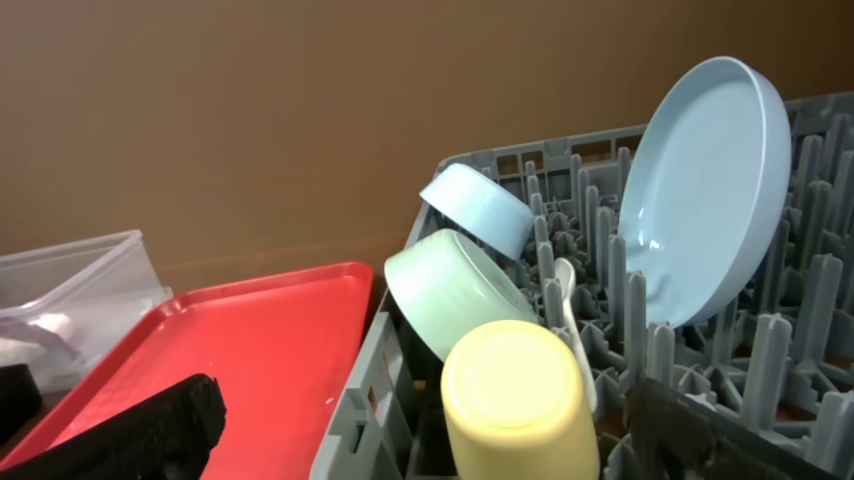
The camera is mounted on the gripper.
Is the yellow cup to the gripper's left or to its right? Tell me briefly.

The yellow cup? right.

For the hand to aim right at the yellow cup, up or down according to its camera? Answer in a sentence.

Move the hand down.

